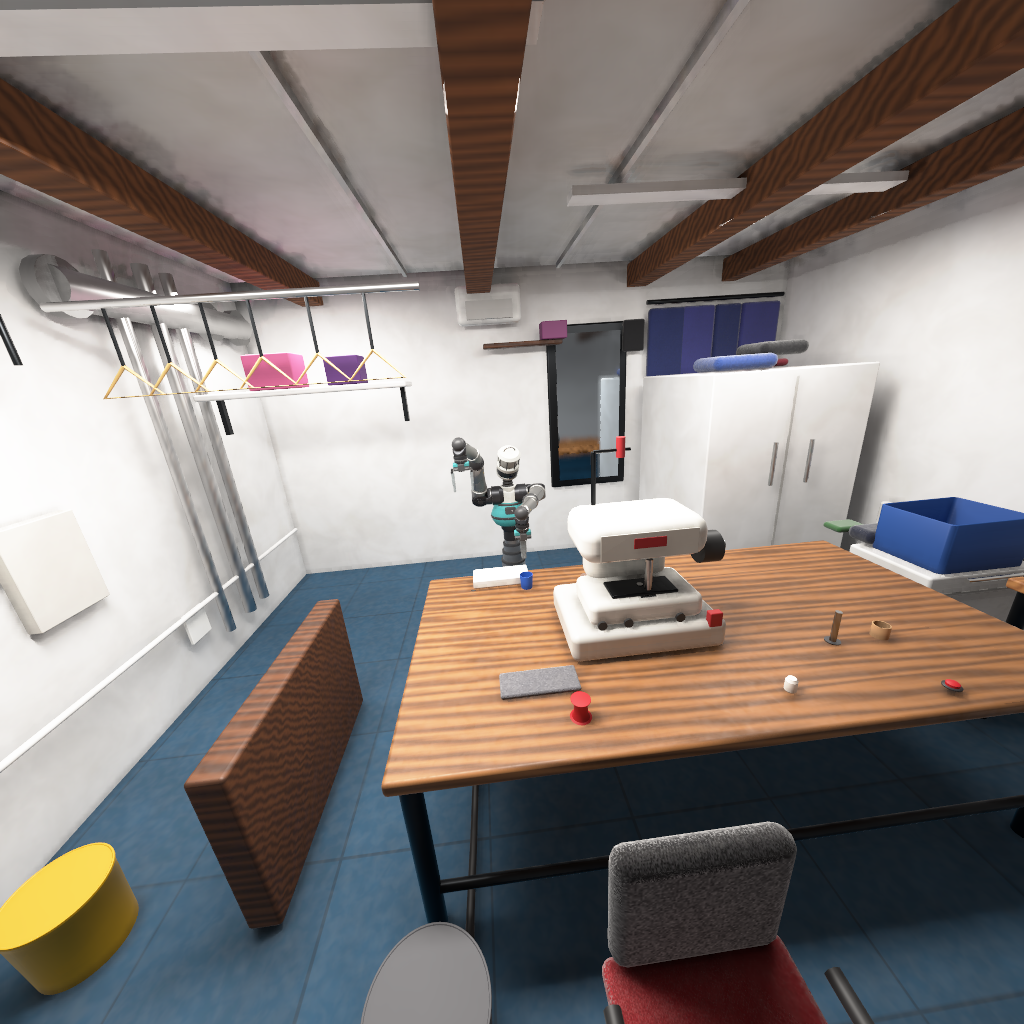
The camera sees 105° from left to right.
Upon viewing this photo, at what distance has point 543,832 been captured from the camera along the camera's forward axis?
5.271ft

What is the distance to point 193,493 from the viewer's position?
262.8 centimetres

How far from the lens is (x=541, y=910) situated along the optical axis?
1.371 metres

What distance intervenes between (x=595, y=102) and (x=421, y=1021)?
9.246 feet

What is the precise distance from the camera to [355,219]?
2.224 meters

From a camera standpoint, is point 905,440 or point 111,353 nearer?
point 111,353

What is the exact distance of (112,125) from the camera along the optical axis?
53.18 inches

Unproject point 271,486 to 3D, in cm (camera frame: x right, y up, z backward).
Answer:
(-221.2, 23.5, -358.8)

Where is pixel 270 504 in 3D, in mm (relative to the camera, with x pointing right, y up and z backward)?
(-2194, 68, -3544)

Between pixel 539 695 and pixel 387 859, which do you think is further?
pixel 387 859

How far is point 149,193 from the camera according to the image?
5.102 ft

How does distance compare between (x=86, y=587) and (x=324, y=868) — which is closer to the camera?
(x=324, y=868)

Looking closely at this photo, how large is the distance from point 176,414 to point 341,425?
4.189ft

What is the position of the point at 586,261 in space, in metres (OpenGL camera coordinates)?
(0.644, 2.166, -3.373)

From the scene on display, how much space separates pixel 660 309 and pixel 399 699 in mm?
3750

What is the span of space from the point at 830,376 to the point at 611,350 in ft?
5.493

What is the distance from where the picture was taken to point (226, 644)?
9.218 feet

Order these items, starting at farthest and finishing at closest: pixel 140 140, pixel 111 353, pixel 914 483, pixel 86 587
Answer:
pixel 914 483 > pixel 111 353 > pixel 86 587 > pixel 140 140

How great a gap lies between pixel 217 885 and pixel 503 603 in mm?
1537

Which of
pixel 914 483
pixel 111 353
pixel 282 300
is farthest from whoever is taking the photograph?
pixel 282 300

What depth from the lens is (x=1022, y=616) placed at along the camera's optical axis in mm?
1772

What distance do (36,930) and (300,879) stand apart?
2.377 ft

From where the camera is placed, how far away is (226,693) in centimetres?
250.0
